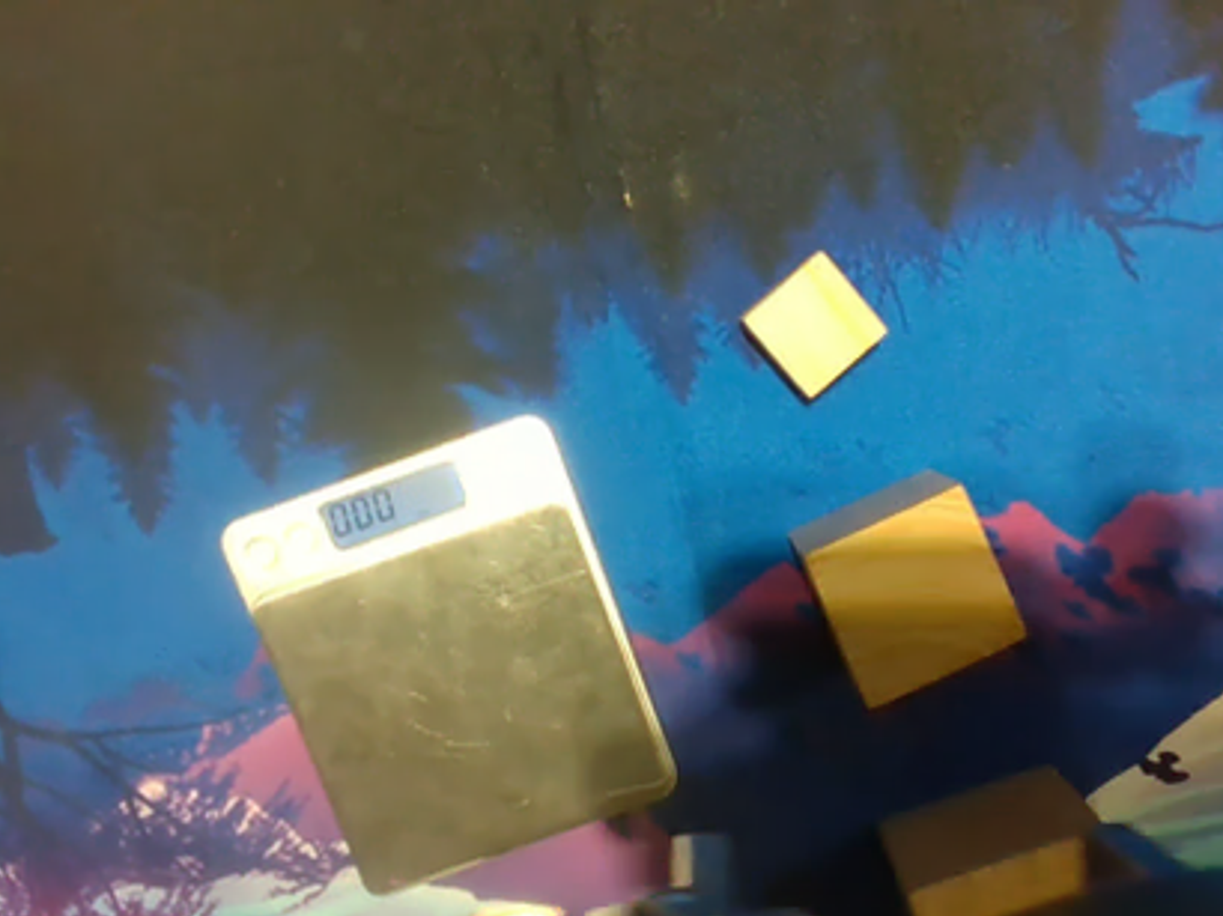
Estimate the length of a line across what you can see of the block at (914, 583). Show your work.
Real size: about 4.8 cm
Edges: (830, 621), (991, 549)
Apparent size = sqrt((991 - 830)^2 + (621 - 549)^2) = 176 px
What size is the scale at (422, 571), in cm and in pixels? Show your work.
Real size: about 12.4 cm
Edges: (380, 470), (518, 846)
Apparent size = sqrt((518 - 380)^2 + (846 - 470)^2) = 401 px
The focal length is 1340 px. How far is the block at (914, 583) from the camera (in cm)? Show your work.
Distance from the camera = focal length * real size / apparent size = 1340 * 4.8 / 176 = 36.5 cm
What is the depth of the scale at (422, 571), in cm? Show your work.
Distance from the camera = focal length * real size / apparent size = 1340 * 12.4 / 401 = 41.4 cm
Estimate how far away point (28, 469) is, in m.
0.41
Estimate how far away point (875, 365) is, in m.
0.41
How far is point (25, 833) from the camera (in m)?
0.43
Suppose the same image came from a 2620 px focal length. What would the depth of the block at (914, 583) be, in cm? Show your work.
Distance from the camera = focal length * real size / apparent size = 2620 * 4.8 / 176 = 71.5 cm
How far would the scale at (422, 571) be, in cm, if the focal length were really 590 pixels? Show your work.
Distance from the camera = focal length * real size / apparent size = 590 * 12.4 / 401 = 18.2 cm
